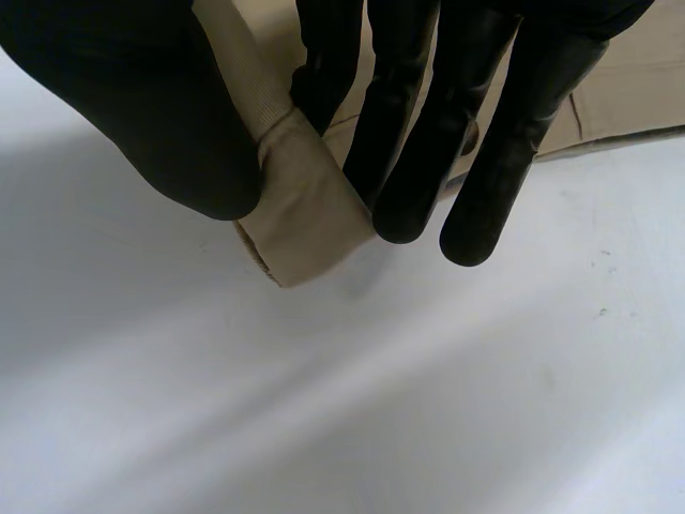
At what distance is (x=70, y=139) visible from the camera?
0.502 ft

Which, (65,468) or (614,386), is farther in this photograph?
(614,386)

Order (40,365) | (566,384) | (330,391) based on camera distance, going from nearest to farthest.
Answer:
(40,365)
(330,391)
(566,384)

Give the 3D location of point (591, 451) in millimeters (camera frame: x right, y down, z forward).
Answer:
(138, 108, 227)

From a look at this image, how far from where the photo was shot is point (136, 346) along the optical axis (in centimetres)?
15.9

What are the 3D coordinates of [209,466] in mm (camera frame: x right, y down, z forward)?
(-52, 85, 167)

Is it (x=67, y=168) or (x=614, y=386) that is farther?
(x=614, y=386)

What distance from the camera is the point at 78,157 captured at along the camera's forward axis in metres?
0.154

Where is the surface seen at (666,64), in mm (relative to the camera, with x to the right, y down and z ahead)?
(210, -121, 268)

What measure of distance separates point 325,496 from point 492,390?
0.094 m

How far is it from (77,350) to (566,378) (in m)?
0.231

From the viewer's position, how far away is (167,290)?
0.163 metres

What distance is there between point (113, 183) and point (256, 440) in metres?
0.116

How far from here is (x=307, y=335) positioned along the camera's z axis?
17.9 centimetres

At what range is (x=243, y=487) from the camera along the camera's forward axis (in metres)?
0.171

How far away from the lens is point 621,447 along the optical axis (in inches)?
9.24

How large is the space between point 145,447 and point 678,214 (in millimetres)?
329

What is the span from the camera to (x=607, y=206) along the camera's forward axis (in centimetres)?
24.8

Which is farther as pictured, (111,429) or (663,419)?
(663,419)

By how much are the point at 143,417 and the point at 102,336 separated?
0.114ft

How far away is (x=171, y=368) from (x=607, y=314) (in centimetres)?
23.1

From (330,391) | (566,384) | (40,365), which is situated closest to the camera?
(40,365)

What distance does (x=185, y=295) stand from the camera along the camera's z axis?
0.542 ft
